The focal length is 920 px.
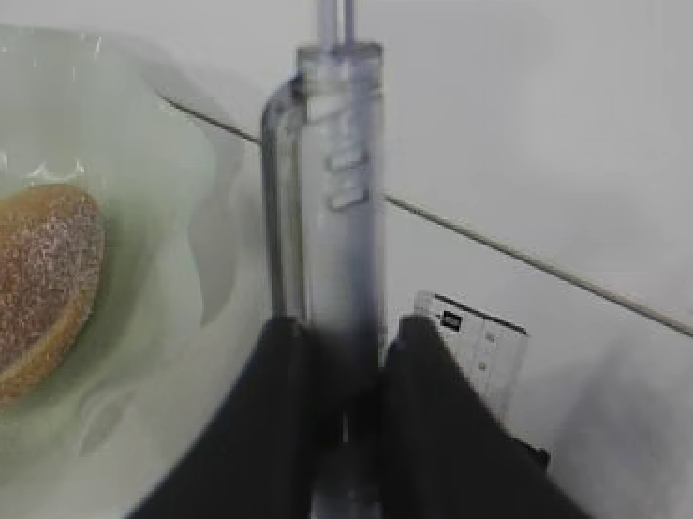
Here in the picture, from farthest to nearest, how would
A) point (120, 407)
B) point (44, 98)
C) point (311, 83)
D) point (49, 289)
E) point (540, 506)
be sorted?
1. point (44, 98)
2. point (120, 407)
3. point (49, 289)
4. point (311, 83)
5. point (540, 506)

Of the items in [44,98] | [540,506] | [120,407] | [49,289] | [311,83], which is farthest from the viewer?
[44,98]

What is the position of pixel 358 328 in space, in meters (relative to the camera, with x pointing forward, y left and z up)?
(0.116, -0.002, -0.008)

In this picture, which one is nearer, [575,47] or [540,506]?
[540,506]

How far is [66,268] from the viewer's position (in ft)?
1.166

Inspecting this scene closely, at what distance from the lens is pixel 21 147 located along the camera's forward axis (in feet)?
1.386

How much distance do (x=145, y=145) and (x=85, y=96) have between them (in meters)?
0.039

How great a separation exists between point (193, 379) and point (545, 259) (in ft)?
0.500

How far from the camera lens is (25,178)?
1.389ft

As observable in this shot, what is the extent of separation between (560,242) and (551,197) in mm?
22

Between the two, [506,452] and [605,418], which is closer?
[506,452]

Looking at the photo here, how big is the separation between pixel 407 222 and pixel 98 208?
0.131 metres

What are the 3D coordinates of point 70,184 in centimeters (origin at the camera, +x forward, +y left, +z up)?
(41.8, 12.5, 3.4)

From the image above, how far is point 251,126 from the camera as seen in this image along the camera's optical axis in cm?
43.0

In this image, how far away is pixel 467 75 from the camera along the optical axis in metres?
0.428

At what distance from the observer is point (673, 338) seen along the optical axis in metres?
0.364

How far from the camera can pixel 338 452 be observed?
0.121 meters

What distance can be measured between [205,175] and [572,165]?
160 mm

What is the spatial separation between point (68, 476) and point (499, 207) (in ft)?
0.671

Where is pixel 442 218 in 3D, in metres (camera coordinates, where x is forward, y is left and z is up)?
(0.399, -0.042, 0.018)

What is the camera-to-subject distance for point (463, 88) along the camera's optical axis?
0.424m

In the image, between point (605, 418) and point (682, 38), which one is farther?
point (682, 38)

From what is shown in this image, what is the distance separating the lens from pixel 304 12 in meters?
0.455
